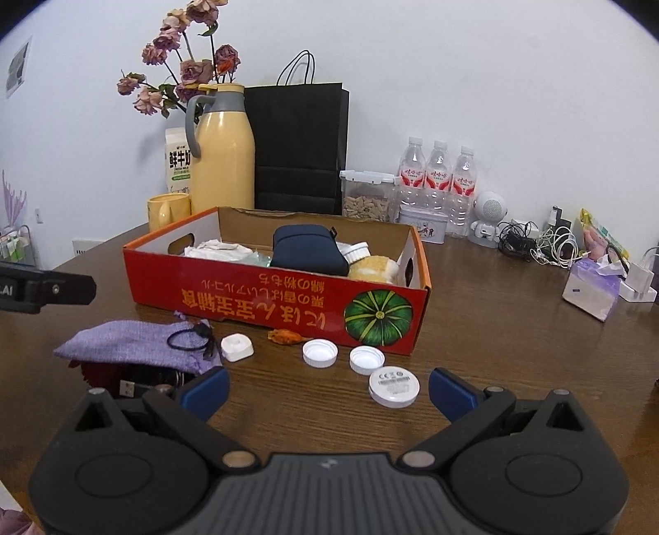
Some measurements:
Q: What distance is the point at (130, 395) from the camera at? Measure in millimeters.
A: Roughly 187 millimeters.
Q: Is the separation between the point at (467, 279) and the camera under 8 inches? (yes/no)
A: No.
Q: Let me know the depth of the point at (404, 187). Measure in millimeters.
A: Roughly 661 millimeters.
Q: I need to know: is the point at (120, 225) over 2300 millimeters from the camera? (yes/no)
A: No.
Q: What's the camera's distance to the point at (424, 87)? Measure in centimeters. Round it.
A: Roughly 58 centimeters.
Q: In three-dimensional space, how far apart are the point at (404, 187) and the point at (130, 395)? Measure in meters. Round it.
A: Roughly 0.66 meters.
